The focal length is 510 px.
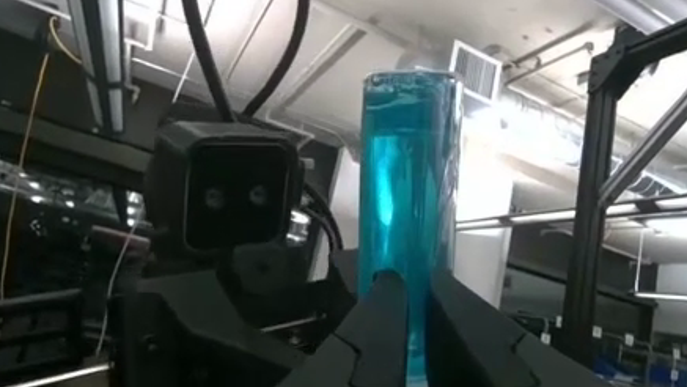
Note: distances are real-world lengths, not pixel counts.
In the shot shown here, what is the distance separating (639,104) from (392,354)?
141.77 inches

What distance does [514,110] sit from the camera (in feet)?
10.931

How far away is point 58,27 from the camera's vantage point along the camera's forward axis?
4.243 meters

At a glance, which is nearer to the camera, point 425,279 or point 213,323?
point 425,279

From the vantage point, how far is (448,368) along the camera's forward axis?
7.7 cm

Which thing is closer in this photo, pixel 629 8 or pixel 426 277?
pixel 426 277

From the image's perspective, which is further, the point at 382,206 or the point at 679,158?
the point at 679,158

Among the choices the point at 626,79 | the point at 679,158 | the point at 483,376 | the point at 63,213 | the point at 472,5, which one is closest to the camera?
the point at 483,376

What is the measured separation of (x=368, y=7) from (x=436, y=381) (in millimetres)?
3265

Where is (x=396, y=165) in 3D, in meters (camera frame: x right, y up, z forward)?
(0.011, 0.005, 0.101)

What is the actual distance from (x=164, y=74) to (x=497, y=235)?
345.1 cm

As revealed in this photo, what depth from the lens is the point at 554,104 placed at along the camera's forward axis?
3602 mm

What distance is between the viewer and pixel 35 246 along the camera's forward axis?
433.6cm

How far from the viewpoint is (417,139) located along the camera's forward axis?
99 millimetres

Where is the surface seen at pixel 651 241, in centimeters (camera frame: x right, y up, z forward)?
(355.6, -55.2, 565.5)

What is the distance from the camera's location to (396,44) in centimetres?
339.1

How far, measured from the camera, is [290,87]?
4494 mm

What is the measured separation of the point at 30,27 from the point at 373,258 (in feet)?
16.803

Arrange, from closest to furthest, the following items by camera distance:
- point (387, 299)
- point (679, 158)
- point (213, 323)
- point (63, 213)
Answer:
point (387, 299)
point (213, 323)
point (679, 158)
point (63, 213)

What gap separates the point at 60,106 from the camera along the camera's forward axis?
4604mm

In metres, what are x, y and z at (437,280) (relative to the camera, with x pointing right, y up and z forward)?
(0.018, -0.017, 0.095)

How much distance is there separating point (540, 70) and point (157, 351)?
3.531 m

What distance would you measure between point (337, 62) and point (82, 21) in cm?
204.0
